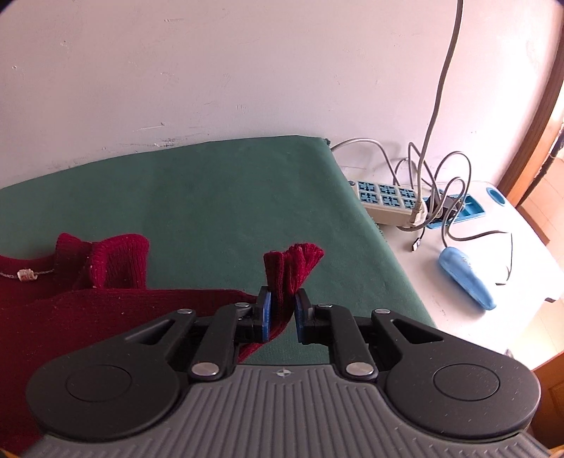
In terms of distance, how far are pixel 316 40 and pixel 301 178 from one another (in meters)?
0.17

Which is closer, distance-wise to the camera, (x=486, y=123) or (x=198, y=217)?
(x=198, y=217)

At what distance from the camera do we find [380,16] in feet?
0.79

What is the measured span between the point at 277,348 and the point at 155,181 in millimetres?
212

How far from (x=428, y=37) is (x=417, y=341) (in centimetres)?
42.0

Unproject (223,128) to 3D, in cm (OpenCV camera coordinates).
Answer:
(-7.9, -12.9, 30.1)

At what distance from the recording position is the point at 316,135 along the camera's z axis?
351 mm

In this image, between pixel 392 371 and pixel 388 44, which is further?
pixel 388 44

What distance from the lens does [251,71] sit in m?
0.26

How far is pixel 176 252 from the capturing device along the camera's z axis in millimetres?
197

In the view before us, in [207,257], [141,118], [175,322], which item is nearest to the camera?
[175,322]

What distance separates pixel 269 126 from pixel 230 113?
0.06m

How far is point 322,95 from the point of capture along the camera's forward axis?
309mm

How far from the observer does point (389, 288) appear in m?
0.20

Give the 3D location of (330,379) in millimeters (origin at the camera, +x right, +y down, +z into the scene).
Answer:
(10, 34, 53)

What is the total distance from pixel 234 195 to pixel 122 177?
0.14 m

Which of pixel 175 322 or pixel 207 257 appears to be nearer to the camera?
pixel 175 322

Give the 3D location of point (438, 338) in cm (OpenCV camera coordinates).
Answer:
(4.7, 3.3, 6.8)

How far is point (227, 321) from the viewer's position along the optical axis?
0.09 m

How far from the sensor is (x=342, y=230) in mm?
242

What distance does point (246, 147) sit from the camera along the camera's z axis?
32.2 cm

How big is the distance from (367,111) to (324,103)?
2.89 inches

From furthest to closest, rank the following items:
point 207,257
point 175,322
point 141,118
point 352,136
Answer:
point 352,136 → point 141,118 → point 207,257 → point 175,322
